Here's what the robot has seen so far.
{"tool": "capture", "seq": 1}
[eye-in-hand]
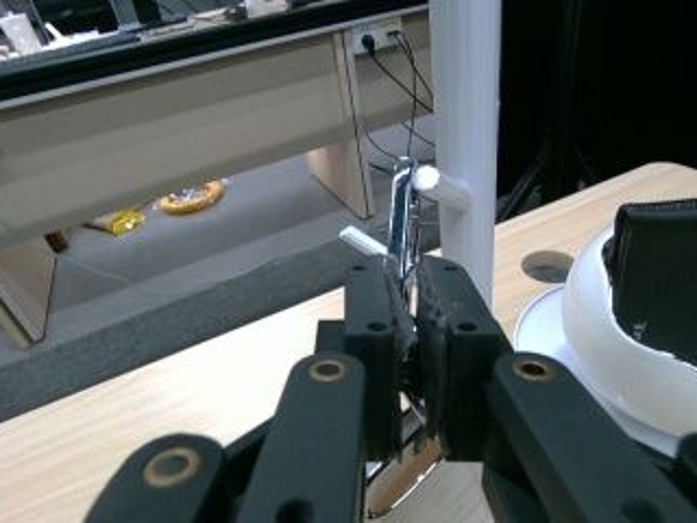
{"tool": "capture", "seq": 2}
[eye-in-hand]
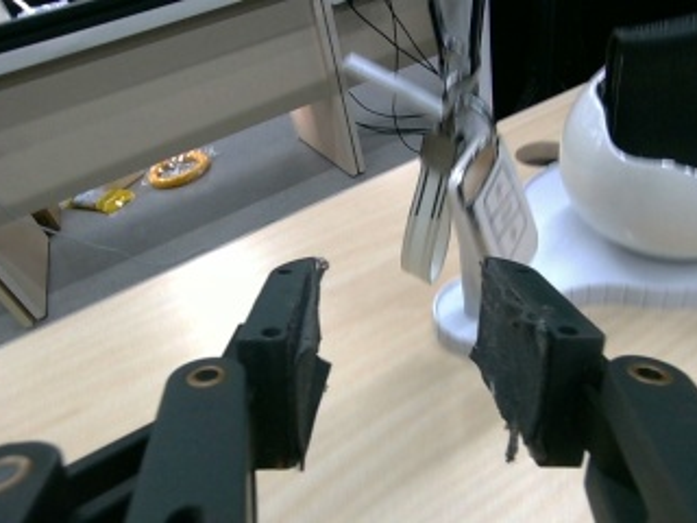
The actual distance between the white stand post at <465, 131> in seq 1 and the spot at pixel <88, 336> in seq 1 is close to 5.2 feet.
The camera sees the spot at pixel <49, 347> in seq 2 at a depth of 1.2 feet.
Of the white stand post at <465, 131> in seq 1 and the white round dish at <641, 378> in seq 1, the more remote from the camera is the white round dish.
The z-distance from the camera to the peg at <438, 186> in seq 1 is 0.5 feet.
